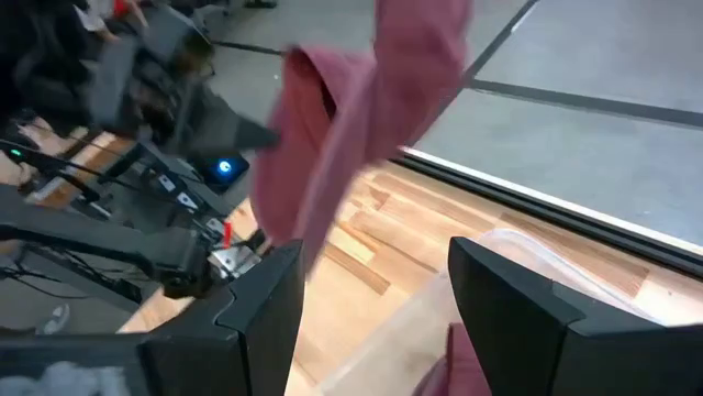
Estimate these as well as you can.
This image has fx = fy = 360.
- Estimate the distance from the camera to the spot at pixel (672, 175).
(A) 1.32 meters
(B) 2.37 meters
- (A) 1.32 meters
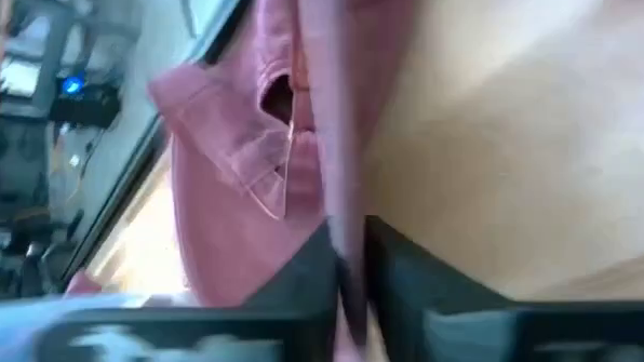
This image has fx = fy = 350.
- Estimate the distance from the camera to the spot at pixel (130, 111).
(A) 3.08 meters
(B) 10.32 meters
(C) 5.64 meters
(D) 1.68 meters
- (A) 3.08 meters
